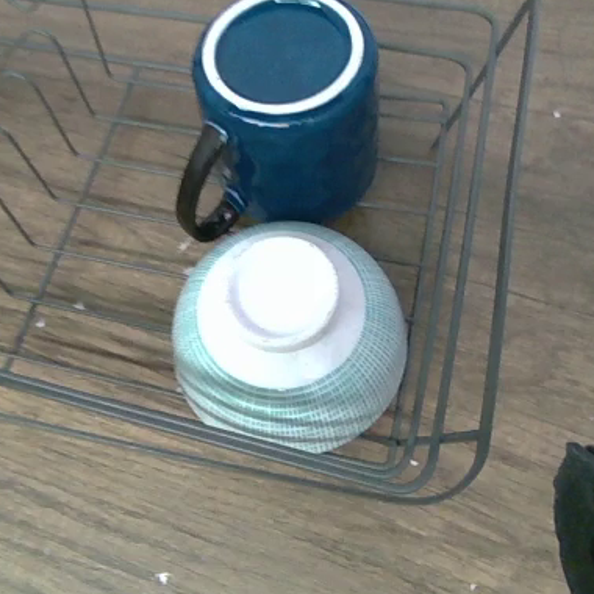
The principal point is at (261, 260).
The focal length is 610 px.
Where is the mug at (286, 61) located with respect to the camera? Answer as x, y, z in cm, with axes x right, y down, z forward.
(1.1, -8.6, 26.4)
